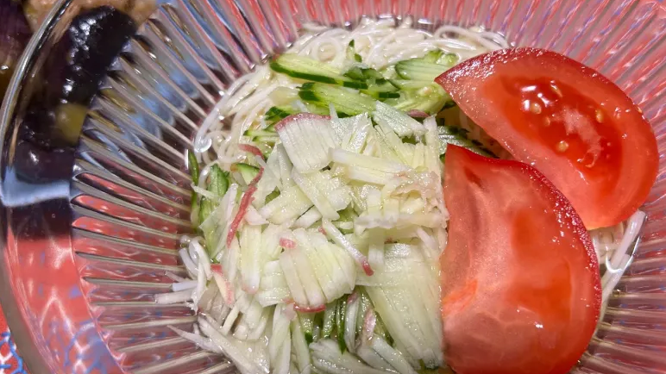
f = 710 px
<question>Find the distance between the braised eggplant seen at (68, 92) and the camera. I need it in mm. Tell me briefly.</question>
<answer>It's 201 mm away.</answer>
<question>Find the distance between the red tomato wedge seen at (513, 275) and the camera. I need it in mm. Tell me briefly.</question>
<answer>It's 181 mm away.</answer>
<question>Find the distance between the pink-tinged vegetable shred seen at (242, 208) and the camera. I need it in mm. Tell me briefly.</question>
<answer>It's 196 mm away.</answer>
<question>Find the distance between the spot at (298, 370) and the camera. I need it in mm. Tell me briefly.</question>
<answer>It's 188 mm away.</answer>
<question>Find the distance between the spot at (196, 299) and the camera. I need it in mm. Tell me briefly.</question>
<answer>It's 197 mm away.</answer>
